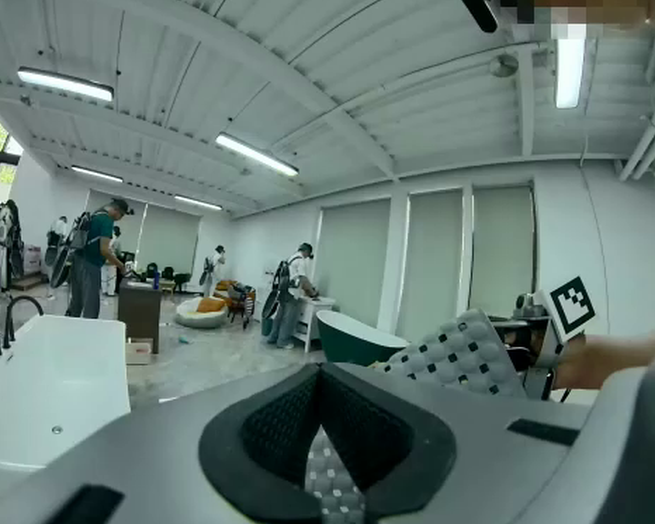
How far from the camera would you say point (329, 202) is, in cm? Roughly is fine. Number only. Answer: 380
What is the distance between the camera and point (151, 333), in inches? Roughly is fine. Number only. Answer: 71
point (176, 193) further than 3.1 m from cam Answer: Yes
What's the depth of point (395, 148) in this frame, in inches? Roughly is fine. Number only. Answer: 104
